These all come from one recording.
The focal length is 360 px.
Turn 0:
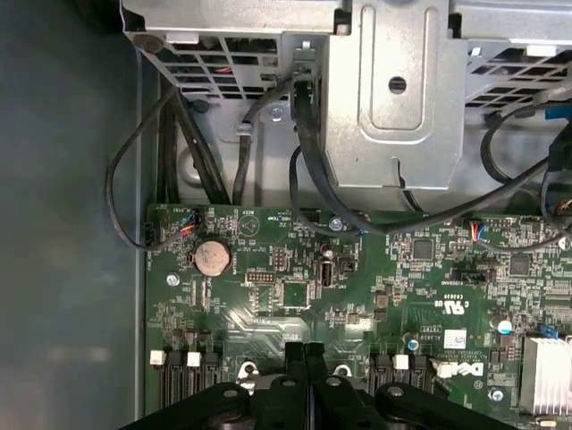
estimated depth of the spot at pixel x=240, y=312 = 0.21 meters
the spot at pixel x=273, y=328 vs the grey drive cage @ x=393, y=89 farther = The spot at pixel x=273, y=328
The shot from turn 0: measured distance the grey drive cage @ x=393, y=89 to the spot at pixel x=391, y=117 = 0.01 meters
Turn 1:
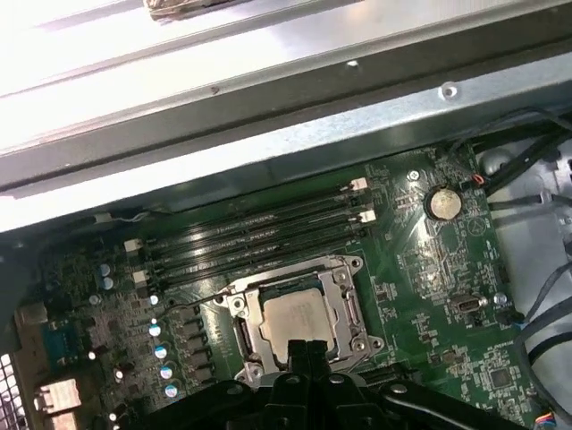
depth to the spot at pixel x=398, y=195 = 0.24 meters
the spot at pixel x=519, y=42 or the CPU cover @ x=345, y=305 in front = The spot at pixel x=519, y=42
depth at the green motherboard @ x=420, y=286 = 0.24 meters
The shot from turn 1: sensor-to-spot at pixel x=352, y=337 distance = 0.23 meters
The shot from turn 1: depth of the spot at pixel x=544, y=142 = 0.24 meters
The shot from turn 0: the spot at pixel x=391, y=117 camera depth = 0.12 meters
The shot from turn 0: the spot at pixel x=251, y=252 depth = 0.21 meters
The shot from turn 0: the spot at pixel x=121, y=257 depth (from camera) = 0.18 meters
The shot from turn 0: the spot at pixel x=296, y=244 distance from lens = 0.21 meters
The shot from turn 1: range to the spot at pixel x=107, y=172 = 0.09 meters
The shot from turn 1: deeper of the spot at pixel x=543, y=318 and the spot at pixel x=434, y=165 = The spot at pixel x=434, y=165
